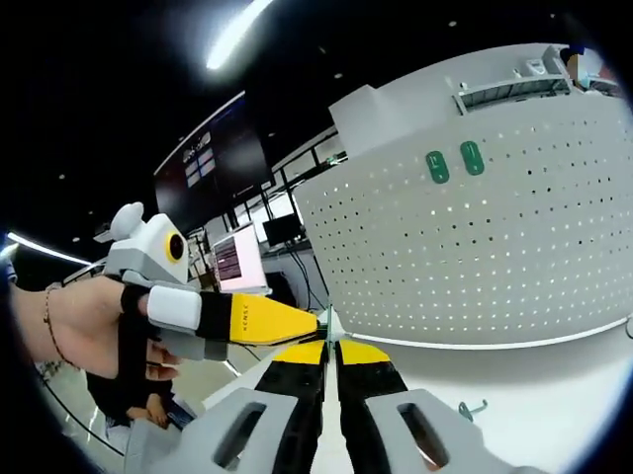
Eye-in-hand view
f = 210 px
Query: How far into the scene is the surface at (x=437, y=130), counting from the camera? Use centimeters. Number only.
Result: 22.0
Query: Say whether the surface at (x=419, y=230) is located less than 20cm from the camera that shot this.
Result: No
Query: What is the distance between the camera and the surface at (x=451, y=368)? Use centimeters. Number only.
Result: 26.0
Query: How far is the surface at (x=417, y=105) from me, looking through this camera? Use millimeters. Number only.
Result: 2078
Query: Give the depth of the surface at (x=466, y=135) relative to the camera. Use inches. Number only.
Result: 7.8
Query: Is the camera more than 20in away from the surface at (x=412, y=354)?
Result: No
